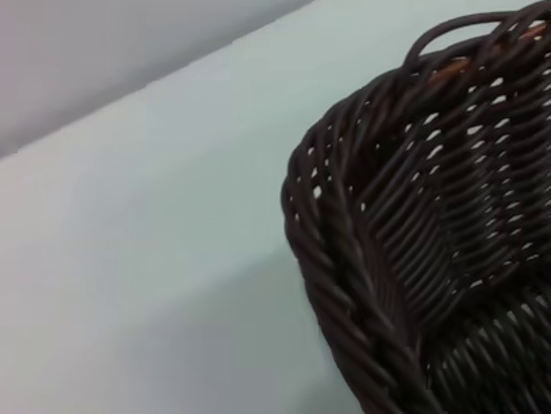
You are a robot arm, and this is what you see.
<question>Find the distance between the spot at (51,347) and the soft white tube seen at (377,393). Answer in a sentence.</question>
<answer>I can't tell, because I don't see any soft white tube.</answer>
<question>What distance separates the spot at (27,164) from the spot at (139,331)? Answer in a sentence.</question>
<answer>As the crow flies, the spot at (27,164) to the spot at (139,331) is 11.2 centimeters.</answer>
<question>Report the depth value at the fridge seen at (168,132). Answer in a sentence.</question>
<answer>I don't see the fridge anywhere in the frame.</answer>
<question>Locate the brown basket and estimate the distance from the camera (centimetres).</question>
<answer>(534,300), 31.7 centimeters</answer>
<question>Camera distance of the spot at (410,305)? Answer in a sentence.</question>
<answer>Seen from the camera, the spot at (410,305) lies at a depth of 30.4 centimeters.</answer>
